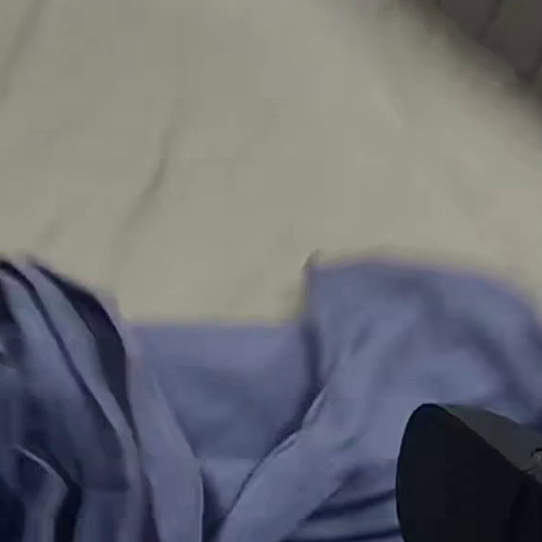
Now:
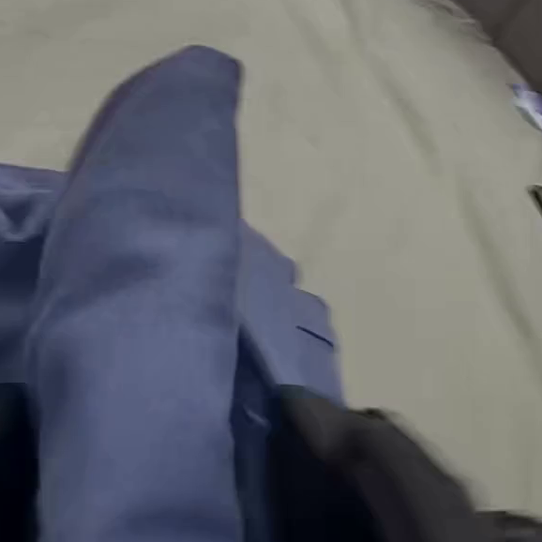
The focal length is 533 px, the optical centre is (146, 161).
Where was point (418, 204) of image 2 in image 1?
[471, 249]
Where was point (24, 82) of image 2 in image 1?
[236, 207]
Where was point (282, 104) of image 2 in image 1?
[375, 194]
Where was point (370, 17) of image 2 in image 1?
[419, 100]
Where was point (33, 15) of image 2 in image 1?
[220, 158]
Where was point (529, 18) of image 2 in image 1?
out of view
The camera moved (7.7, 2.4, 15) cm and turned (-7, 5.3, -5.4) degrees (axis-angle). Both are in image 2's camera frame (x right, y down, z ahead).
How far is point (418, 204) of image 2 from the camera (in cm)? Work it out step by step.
In image 1: (471, 249)
Lens distortion: too large to triangulate
Depth by eye ≈ 30.1 cm
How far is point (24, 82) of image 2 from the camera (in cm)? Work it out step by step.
In image 1: (236, 207)
Lens distortion: small
Without the rotation = (236, 207) rotated by (7, -5.3, 5.4) degrees = (184, 147)
Shift in x = 184 - 24 = 160 px
Pixels from centre = 184 - 146 = 38 px
Depth = (focal length · move right - pixels from centre · move ahead) / shift = (533 · 7.7 - 38 · 15) / 160 = (4104.1 - 570) / 160 = 3534.1 / 160 = 22.1 cm
